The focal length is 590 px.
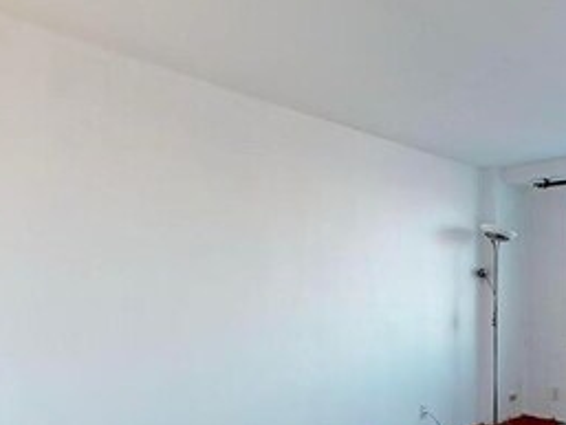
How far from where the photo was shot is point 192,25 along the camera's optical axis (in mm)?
2803

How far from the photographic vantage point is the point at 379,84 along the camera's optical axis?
3373 mm

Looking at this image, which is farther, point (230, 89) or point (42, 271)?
point (230, 89)

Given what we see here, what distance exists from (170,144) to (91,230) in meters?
0.64

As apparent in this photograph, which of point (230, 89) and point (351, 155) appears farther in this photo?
point (351, 155)

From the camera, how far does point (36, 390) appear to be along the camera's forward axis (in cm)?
268

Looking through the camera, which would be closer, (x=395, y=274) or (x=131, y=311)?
(x=131, y=311)

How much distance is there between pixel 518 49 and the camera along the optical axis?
9.15 ft

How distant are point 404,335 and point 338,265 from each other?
906mm

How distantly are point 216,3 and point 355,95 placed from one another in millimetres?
1210

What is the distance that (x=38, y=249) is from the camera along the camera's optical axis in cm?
277

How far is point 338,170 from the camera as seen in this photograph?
4.15m

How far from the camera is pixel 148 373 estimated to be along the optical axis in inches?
119

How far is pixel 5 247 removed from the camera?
268 cm

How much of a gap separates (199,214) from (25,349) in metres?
1.11

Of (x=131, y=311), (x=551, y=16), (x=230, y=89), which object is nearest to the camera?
(x=551, y=16)

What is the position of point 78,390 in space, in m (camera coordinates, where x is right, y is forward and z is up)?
(-0.94, 2.79, -0.84)

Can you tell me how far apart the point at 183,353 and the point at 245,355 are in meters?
0.41

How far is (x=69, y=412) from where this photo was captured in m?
2.75

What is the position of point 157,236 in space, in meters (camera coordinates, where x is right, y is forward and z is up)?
(-0.62, 3.16, -0.15)

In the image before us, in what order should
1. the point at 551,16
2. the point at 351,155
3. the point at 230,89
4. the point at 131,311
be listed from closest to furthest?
the point at 551,16
the point at 131,311
the point at 230,89
the point at 351,155

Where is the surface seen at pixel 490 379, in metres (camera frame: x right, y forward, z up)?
(1.89, 4.99, -1.52)

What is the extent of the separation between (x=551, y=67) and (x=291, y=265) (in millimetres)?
1869
